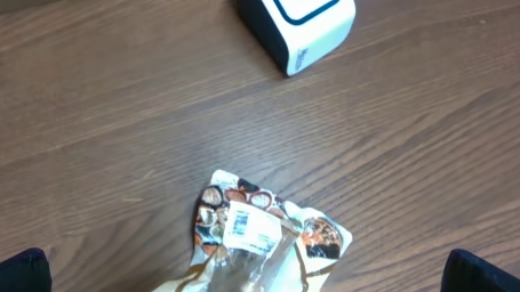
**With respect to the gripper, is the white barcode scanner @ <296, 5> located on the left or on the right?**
Right, as far as I can tell.

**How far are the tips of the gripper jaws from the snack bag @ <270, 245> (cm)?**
I'd put it at 24.6 centimeters.

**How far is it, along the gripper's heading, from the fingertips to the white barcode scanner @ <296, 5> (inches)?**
Approximately 11.9 inches.

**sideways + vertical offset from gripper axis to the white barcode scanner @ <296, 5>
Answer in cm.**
It's 5.3 centimeters right and 3.2 centimeters up in the gripper's frame.

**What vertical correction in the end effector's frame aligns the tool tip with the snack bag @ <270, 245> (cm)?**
The TCP, moving up or down in the gripper's own frame to center on the snack bag @ <270, 245>, needs to go 15.9 centimeters down.

